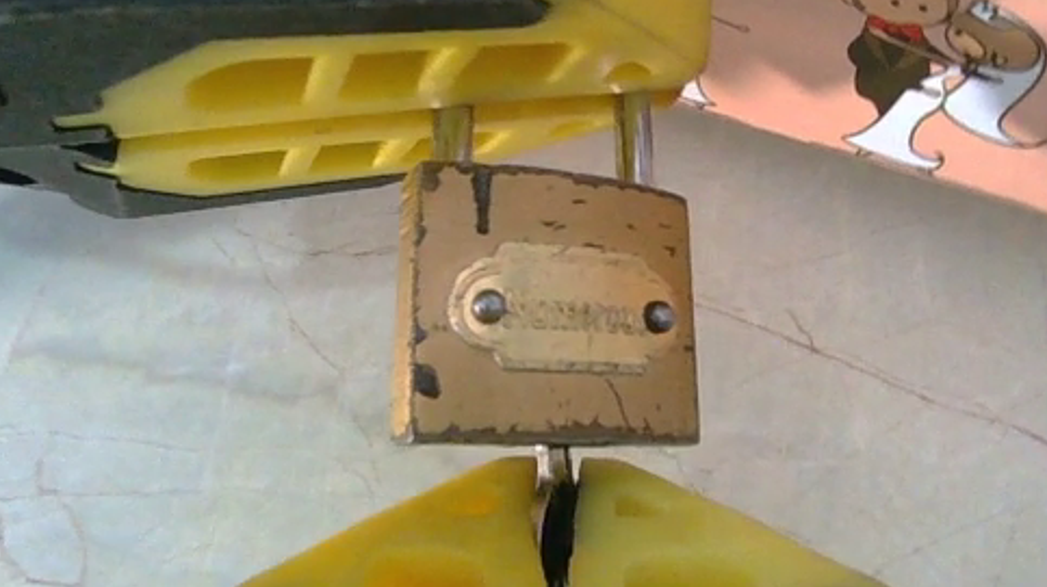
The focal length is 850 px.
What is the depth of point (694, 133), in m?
0.160
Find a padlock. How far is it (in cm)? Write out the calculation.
Location: (547, 304)
Edge pixels: (402, 270), (690, 270)
Apparent span = 690 − 402 = 288 px
Real span ≈ 2.6 cm
Distance = focal length × real span ÷ apparent span = 850 × 2.6 ÷ 288 = 7.7 cm
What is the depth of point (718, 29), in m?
0.103
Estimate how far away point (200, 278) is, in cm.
15.9
